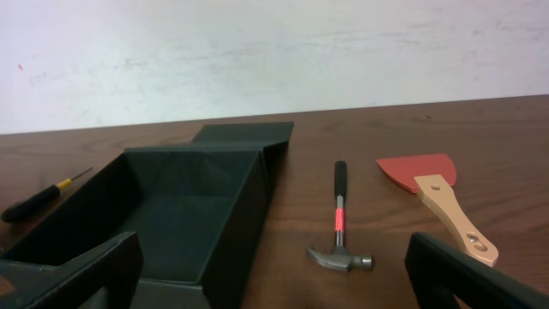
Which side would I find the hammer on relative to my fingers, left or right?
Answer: right
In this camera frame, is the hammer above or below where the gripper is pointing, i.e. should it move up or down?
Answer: down
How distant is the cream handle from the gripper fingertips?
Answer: about 29.1 centimetres
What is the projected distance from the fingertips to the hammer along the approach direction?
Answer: about 13.0 centimetres
